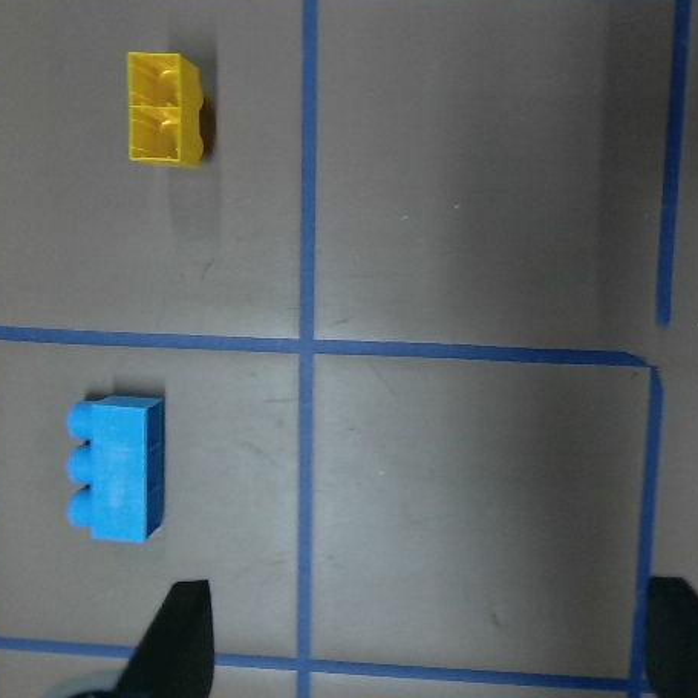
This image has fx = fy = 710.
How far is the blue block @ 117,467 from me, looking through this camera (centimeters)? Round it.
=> 47 centimeters.
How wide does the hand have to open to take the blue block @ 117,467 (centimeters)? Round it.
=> 6 centimeters.
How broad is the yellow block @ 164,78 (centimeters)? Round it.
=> 4 centimeters.
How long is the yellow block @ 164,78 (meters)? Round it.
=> 0.07 meters.
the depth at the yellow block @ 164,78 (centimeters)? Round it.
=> 45 centimeters.
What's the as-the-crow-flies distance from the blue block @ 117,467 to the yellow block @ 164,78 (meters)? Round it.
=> 0.25 meters.
